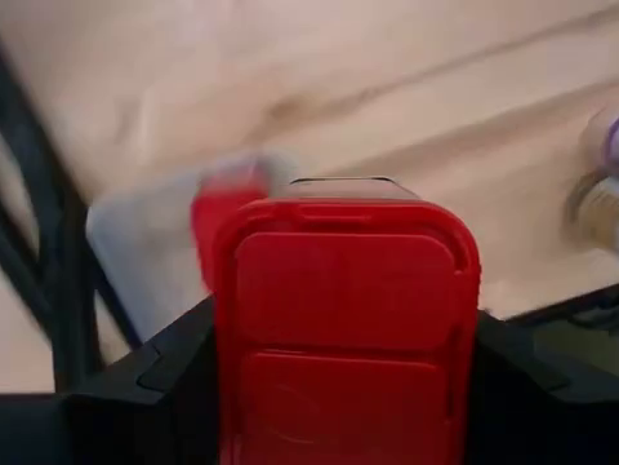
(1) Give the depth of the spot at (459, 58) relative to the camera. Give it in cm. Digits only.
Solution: 29
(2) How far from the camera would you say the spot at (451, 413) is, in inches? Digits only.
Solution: 3
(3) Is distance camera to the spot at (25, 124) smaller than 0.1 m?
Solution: No.
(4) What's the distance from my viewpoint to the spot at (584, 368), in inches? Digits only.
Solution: 3
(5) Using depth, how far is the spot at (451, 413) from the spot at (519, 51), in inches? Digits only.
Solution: 12
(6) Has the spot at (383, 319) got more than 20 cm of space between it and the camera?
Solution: No.
